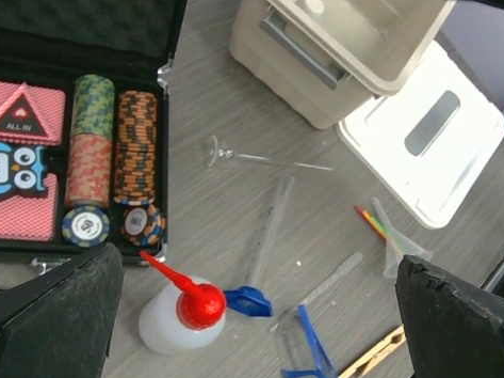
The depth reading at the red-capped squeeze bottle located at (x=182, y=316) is 34.3 cm.
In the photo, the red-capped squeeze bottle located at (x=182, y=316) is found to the left of the gripper.
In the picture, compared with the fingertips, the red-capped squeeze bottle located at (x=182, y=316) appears lower.
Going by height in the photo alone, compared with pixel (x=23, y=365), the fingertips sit higher.
